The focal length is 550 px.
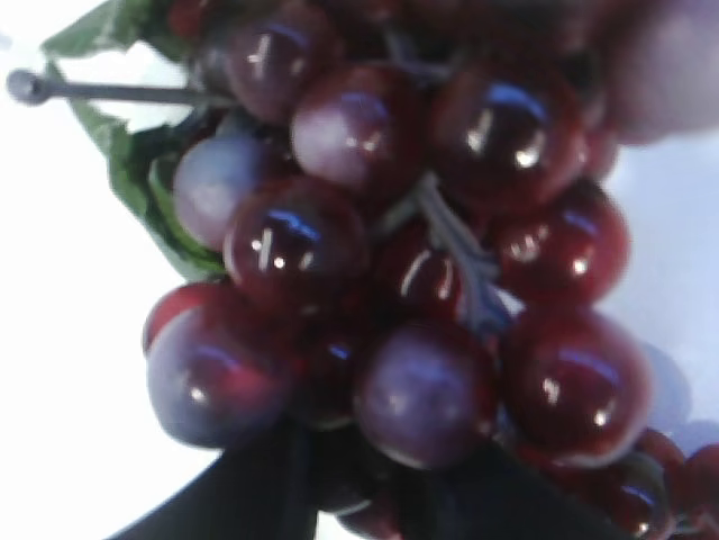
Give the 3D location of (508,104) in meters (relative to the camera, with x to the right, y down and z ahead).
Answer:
(0.022, -0.021, 0.082)

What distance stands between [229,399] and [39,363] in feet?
0.376

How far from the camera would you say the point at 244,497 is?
2.67 inches

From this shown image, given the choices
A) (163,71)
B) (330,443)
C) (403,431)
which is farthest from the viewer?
(163,71)

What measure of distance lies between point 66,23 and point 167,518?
0.148 metres

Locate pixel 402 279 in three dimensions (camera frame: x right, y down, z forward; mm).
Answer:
(7, 5, 95)

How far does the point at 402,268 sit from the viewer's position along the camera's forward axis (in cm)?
9.5

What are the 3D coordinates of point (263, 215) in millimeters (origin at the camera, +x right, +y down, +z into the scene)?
(-15, -5, 86)

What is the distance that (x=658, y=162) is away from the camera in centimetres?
13.0

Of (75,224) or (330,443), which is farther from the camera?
(75,224)

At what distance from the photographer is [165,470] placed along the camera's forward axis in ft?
0.520

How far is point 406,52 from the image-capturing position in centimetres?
9.8

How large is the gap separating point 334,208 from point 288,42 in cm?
3.1

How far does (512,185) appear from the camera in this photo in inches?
3.29

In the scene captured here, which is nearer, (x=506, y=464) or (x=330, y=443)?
(x=506, y=464)

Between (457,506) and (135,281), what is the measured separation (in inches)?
4.76

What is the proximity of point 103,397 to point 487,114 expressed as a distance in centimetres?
13.8

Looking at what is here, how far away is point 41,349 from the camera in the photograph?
165 millimetres

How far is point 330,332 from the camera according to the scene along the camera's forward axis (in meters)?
0.090

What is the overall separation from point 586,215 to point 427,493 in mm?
51

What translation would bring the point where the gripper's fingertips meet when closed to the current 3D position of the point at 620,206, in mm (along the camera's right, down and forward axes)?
(63, -35, 11)

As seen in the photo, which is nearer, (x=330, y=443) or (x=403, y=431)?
(x=403, y=431)

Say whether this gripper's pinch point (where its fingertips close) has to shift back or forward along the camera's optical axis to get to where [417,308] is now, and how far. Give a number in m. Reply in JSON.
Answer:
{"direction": "back", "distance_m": 0.027}

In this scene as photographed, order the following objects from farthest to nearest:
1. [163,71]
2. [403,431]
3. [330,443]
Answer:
[163,71] → [330,443] → [403,431]

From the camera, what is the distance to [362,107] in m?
0.086

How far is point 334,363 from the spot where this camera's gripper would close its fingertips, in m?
0.034

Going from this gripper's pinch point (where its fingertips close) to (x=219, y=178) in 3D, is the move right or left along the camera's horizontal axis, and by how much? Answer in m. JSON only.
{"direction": "left", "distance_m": 0.025}
